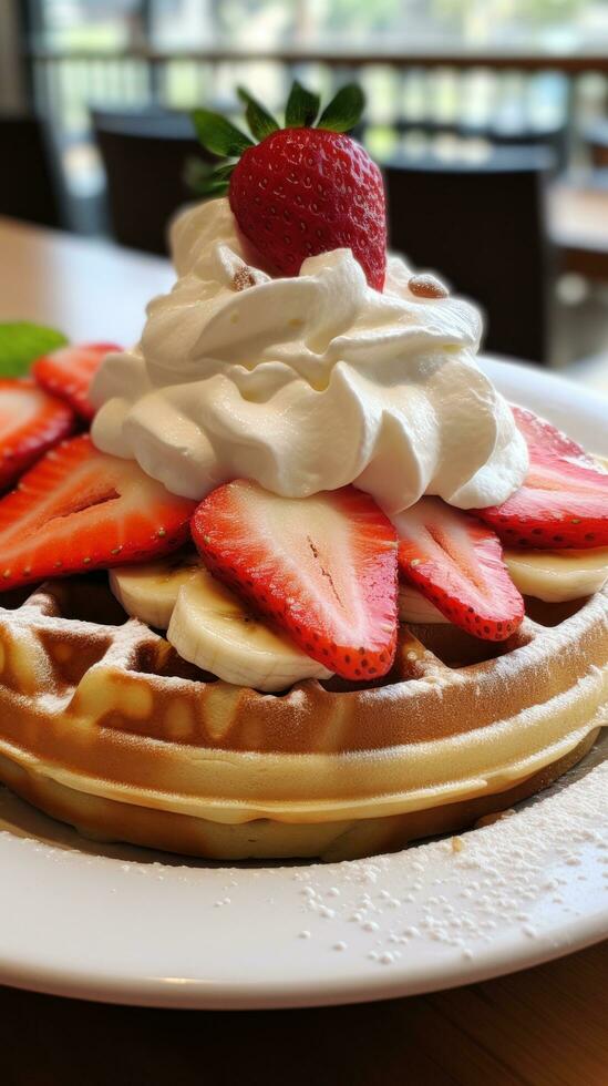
1. What would you say the width of the strawberry slice at (309, 570) is? Tell me briefly.
The width of the strawberry slice at (309, 570) is 0.029 metres.
2. Please work out how wide the whole strawberry at (301, 183) is. Tell me briefly.
The true width of the whole strawberry at (301, 183) is 0.039 metres.
3. Longest side of the strawberry slice at (309, 570) — how long? Tell me briefly.
At full length, the strawberry slice at (309, 570) measures close to 0.044 metres.
4. From the image, estimate how long the whipped cream swirl at (305, 382) really is. Tell me briefly.
Along its longest axis, the whipped cream swirl at (305, 382) measures 0.085 metres.
5. Longest side of the banana slice at (234, 638) — how long? Tell me briefly.
Taking its longest dimension, the banana slice at (234, 638) measures about 0.032 metres.
6. How far back from the lens is the whipped cream swirl at (305, 382)? Tell me briefly.
The whipped cream swirl at (305, 382) is at a depth of 0.365 metres.
